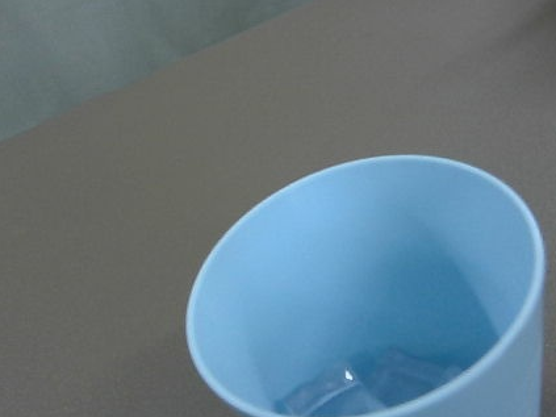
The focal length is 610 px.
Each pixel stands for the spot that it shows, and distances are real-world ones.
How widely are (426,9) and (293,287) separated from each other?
0.328 m

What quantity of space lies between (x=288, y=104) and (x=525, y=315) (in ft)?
0.966

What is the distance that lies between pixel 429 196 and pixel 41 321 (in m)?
0.215

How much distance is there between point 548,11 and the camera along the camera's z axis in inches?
14.60

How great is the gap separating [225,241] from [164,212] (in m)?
0.191

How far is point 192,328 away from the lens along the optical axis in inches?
5.28

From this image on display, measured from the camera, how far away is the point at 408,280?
0.177m

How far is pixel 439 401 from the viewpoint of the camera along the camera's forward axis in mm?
104

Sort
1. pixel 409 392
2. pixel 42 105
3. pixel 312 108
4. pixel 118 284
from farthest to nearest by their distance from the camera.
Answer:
pixel 42 105 → pixel 312 108 → pixel 118 284 → pixel 409 392

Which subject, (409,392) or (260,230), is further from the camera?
(409,392)

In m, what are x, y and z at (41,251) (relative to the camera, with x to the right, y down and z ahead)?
(-0.133, 0.024, 0.349)

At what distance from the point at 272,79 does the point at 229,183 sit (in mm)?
120

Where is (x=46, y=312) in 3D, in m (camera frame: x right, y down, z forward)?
(-0.112, 0.050, 0.301)

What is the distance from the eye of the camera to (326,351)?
0.182m

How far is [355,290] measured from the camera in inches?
7.10

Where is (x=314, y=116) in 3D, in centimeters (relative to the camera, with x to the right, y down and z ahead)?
(2.2, -5.6, 36.6)

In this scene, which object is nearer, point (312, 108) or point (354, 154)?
point (354, 154)

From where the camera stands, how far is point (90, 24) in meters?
1.015

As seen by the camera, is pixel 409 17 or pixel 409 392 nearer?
pixel 409 392

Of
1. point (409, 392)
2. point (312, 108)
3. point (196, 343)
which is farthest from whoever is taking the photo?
point (312, 108)

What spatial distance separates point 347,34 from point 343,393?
13.09 inches

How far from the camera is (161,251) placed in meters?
0.310

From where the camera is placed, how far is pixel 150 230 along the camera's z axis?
1.079 ft
